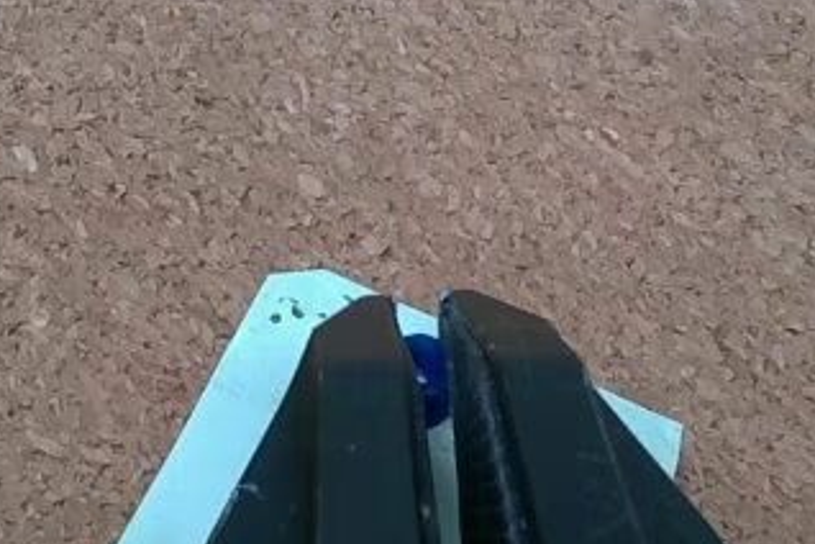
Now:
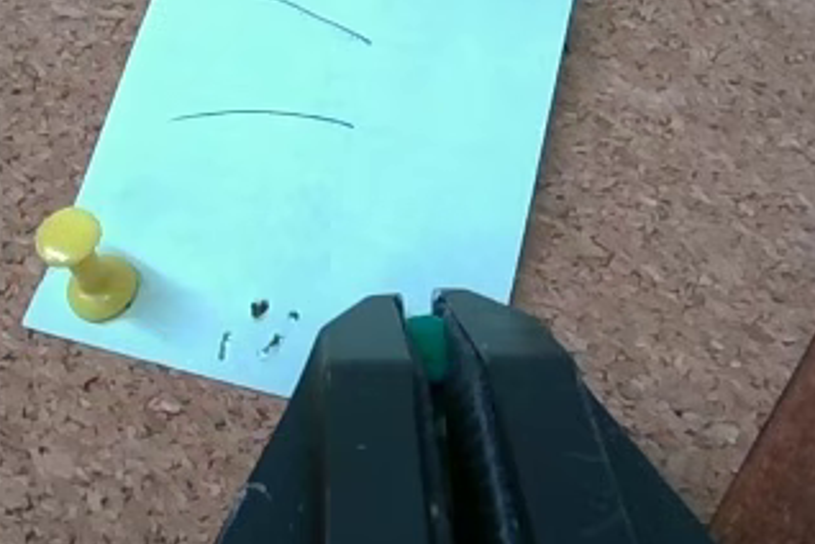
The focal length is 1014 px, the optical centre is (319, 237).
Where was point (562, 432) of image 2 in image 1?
on the gripper
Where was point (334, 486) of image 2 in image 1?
on the gripper
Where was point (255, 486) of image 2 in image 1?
on the gripper
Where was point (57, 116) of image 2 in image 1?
out of view
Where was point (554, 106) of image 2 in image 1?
out of view
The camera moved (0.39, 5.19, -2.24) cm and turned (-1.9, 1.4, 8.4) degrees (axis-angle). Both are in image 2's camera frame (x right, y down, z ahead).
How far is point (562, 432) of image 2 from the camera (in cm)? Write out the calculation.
In image 1: it moves with the camera, so can't triangulate
Depth by eye ≈ 7.2 cm
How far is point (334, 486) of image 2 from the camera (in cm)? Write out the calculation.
In image 1: it moves with the camera, so can't triangulate
Depth by eye ≈ 6.7 cm
